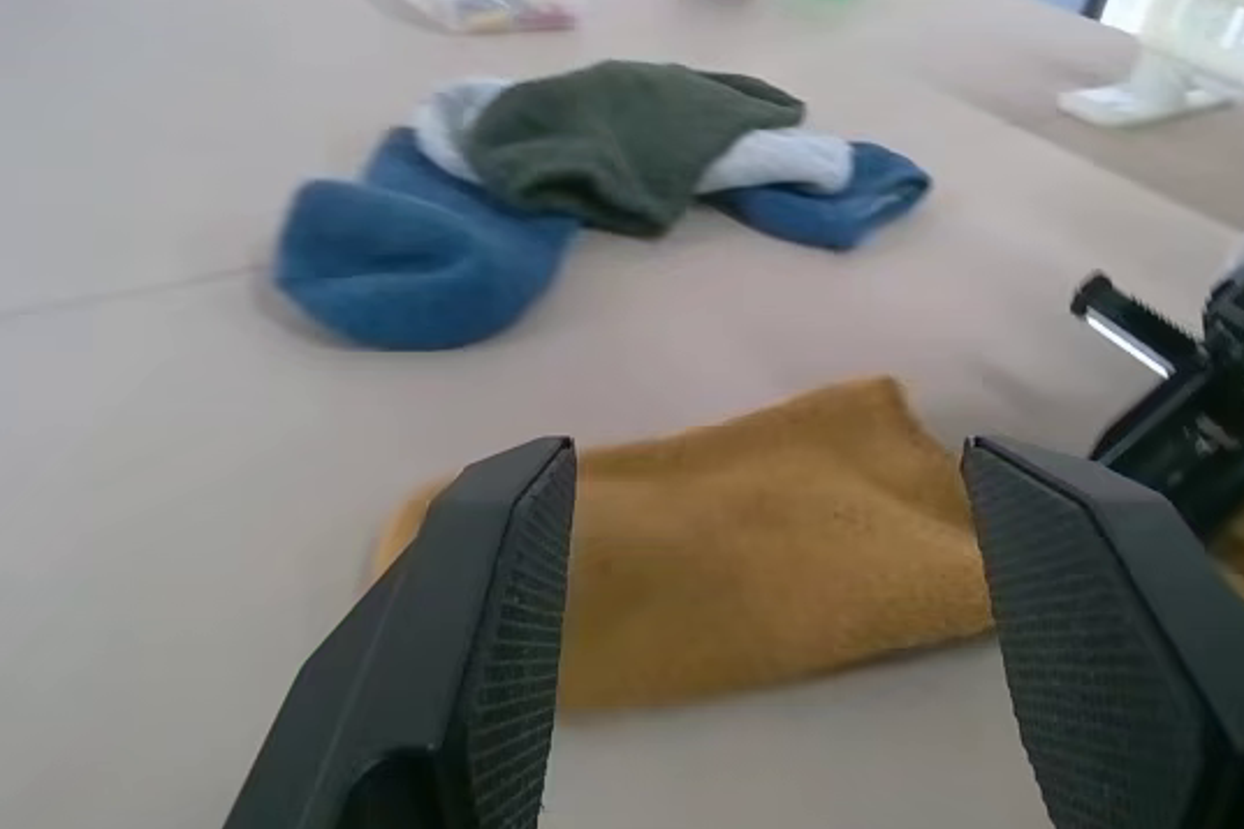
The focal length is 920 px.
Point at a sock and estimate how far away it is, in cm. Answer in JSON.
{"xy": [404, 260], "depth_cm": 27.8}
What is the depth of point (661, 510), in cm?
22.4
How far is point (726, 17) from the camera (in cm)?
62.6
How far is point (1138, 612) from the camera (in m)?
0.067
